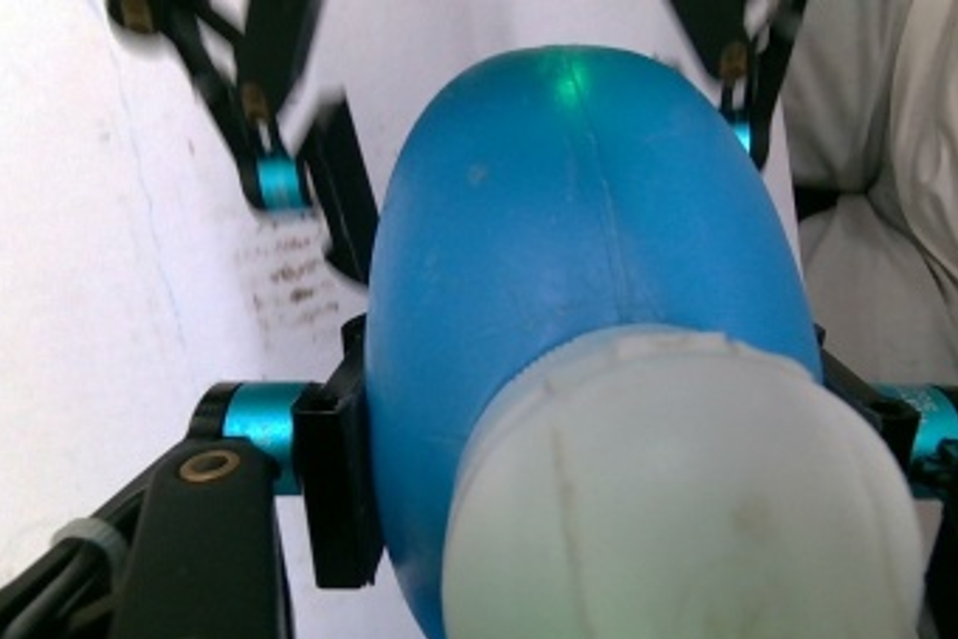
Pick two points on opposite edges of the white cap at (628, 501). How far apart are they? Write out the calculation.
Real size ≈ 4.5 cm
Endpoints: (455, 501), (911, 501)
Apparent size = 911 - 455 = 456 px
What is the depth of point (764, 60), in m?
0.13
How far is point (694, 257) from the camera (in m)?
0.08
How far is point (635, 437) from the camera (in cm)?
5.7
